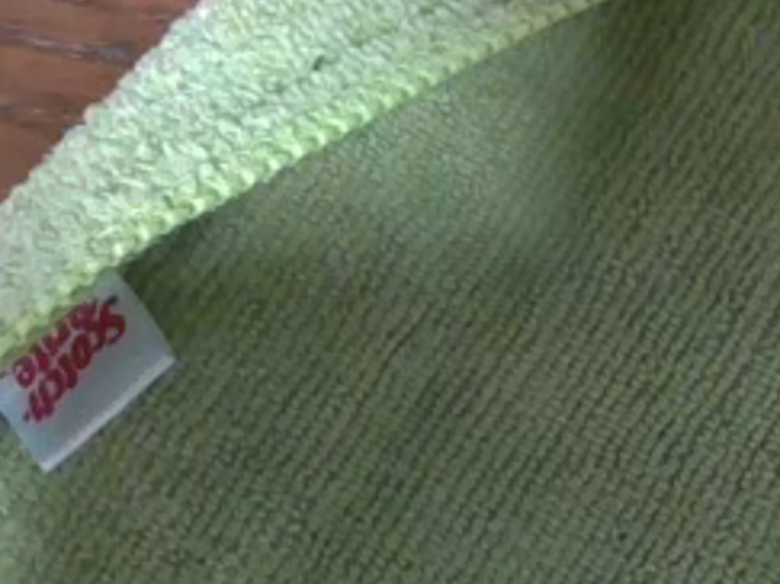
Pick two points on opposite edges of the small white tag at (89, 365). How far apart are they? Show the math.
Physical size ≈ 2.0 cm
Opposite edges: (16, 431), (146, 316)
Size in pixels = √((146 - 16)² + (431 - 316)²) = 174 px
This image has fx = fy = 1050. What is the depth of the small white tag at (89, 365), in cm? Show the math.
Distance = focal length · physical size / size in pixels = 1050 · 2.0 / 174 = 12.1 cm
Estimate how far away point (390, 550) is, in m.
0.126
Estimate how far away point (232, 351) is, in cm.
12.9
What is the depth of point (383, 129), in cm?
13.4
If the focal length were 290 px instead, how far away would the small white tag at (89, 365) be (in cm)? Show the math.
Distance = focal length · physical size / size in pixels = 290 · 2.0 / 174 = 3.3 cm
